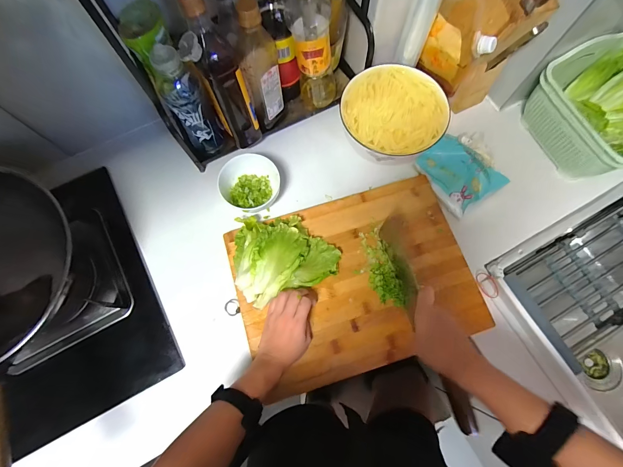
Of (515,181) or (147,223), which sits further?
(515,181)

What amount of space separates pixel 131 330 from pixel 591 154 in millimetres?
869

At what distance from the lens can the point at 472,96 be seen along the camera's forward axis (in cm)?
64.3

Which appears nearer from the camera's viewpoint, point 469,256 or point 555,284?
point 555,284

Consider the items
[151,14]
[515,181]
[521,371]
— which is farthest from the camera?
[515,181]

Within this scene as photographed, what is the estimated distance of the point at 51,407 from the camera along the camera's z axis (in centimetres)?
47.6

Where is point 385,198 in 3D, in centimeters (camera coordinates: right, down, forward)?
(14.4, -6.7, 58.5)

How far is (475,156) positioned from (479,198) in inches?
3.11

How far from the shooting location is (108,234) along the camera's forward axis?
0.573m

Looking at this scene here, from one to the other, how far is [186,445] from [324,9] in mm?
663

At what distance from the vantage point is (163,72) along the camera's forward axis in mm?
438

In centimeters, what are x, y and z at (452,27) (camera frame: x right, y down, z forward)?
(24.4, -35.7, 52.1)

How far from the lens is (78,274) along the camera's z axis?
525 mm

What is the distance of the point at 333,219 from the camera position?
22.61 inches

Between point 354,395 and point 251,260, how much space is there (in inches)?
37.46

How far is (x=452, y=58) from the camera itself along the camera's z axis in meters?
0.556

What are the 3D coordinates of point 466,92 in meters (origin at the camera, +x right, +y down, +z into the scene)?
(0.317, -0.289, 0.615)

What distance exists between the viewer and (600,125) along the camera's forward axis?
1.672 feet

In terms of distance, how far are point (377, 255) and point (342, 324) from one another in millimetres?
138

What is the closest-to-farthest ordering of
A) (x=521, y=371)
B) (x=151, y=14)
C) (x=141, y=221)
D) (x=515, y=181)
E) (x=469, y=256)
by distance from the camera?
(x=151, y=14) < (x=521, y=371) < (x=141, y=221) < (x=515, y=181) < (x=469, y=256)

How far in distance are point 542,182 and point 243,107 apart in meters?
0.662

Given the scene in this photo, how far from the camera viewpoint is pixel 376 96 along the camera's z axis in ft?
1.853
